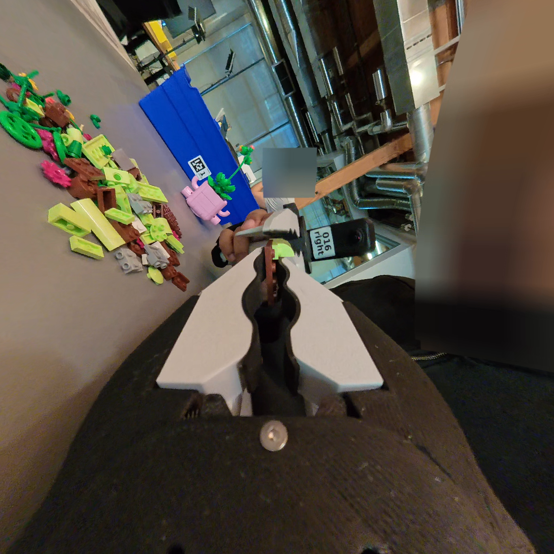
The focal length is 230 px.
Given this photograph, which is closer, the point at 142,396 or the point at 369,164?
the point at 142,396

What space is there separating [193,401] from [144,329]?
0.105m

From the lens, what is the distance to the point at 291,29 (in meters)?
4.063

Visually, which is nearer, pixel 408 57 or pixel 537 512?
pixel 537 512

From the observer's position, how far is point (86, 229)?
0.425 feet

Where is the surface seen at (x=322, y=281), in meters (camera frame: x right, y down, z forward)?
(0.967, 0.095, 4.944)

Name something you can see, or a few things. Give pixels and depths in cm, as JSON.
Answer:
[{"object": "brown studded plate", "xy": [271, 278], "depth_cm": 12.6}, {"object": "blue bin", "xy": [185, 135], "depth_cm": 44.0}]

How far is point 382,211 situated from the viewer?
13.419ft

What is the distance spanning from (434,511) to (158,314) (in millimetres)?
169

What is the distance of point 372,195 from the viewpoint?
13.125 ft

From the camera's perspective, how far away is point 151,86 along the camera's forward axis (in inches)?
146.54

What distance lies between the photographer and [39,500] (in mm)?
69

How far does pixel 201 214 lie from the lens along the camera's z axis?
0.386 metres

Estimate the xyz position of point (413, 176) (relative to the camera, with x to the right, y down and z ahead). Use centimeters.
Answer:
(150.9, -110.8, 256.1)

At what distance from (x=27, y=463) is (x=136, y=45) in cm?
424.5

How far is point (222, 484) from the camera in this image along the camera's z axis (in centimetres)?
4.3

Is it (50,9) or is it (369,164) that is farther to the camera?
(369,164)

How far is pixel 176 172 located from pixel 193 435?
0.460 meters
